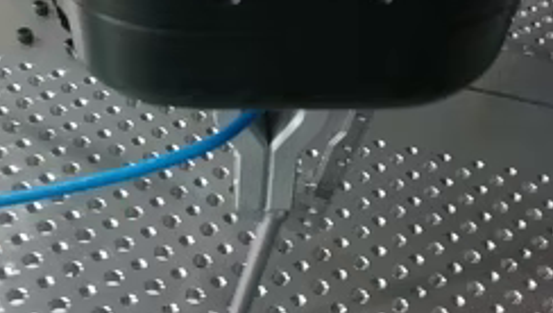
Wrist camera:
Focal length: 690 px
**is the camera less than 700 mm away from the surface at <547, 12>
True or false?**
True

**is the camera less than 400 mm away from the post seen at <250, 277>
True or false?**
True

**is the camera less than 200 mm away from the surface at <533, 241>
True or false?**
False

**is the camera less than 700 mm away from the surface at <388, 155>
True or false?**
True

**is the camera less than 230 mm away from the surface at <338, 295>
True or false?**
False

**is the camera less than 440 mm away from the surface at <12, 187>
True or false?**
True

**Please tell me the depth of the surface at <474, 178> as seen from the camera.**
420 mm

